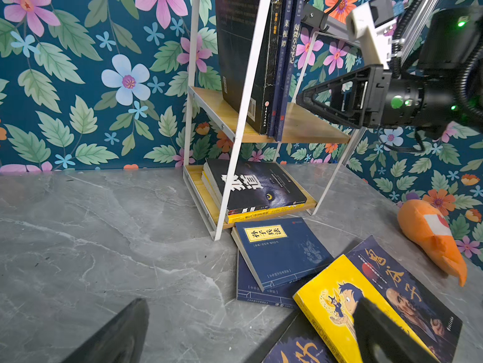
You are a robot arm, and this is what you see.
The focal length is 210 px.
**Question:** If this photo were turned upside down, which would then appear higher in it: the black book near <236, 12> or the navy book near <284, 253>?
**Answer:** the navy book

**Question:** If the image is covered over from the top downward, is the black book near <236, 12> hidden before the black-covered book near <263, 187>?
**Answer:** yes

